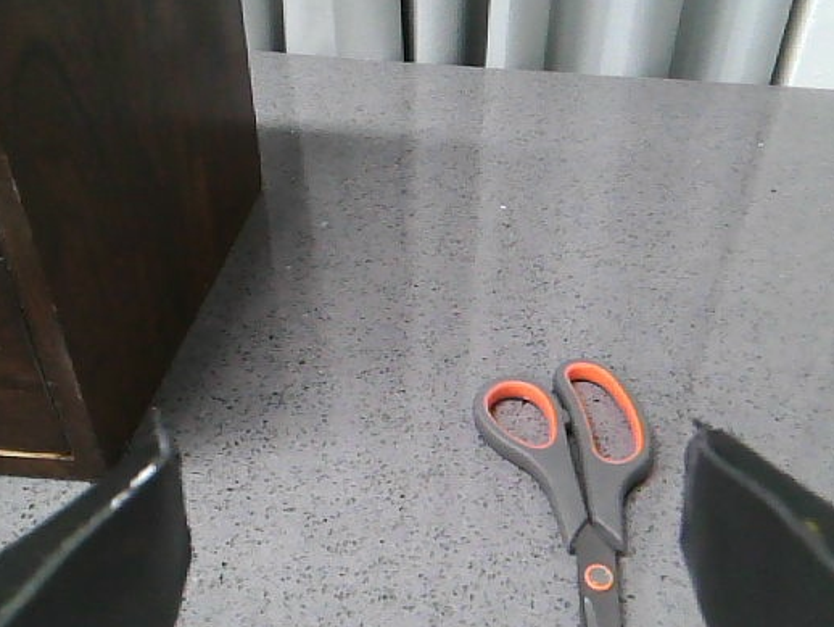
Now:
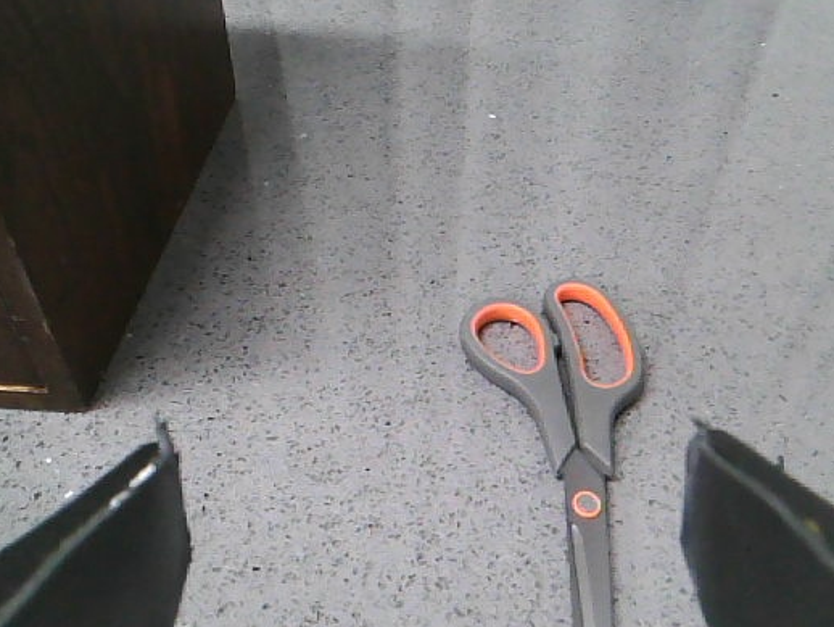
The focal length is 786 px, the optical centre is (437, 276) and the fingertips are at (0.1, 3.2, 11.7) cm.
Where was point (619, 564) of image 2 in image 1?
out of view
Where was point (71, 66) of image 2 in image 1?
[117, 153]
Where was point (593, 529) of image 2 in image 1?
[605, 602]
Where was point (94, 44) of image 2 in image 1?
[138, 134]
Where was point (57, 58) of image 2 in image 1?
[105, 145]
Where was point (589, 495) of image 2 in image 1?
[601, 569]
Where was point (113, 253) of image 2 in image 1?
[143, 328]
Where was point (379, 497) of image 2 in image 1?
[393, 568]
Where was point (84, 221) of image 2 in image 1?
[119, 294]
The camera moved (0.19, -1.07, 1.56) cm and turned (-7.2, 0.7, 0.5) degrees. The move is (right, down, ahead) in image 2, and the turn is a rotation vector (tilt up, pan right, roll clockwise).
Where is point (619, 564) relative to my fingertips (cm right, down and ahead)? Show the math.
Same point in image 1: out of view, so can't triangulate
Depth by eye: about 28.4 cm
Right of the camera = (x - centre x) * depth / focal length = (619 - 437) * 28.4 / 786 = 6.6 cm
Down from the camera = (y - centre y) * depth / focal length = (564 - 276) * 28.4 / 786 = 10.4 cm
From the fingertips = (right, down, depth) - fingertips = (6.6, 10.4, 28.4) - (0.1, 3.2, 11.7) = (6.5, 7.2, 16.7) cm
Between the fingers? no
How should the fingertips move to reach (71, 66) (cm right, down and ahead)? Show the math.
Same point in image 1: (117, 153)
Lens distortion: small
Corrected for the turn = (117, 153) rotated by (7.2, -0.7, -0.5) degrees = (95, 51)
Disparity in x = 95 - 71 = 24 px
Pixels from centre = 95 - 437 = -342 px
Depth = (focal length * move right - pixels from centre * move ahead) / disparity = (786 * 0.19 - (-342) * 1.56) / 24 = (149.34 - (-533.52)) / 24 = 682.86 / 24 = 28.5 cm
Right of the camera: about -13.1 cm
Down from the camera: about -7.5 cm
From the fingertips = (right, down, depth) - fingertips = (-13.1, -7.5, 28.5) - (0.1, 3.2, 11.7) = (-13.2, -10.7, 16.8) cm
Between the fingers? no
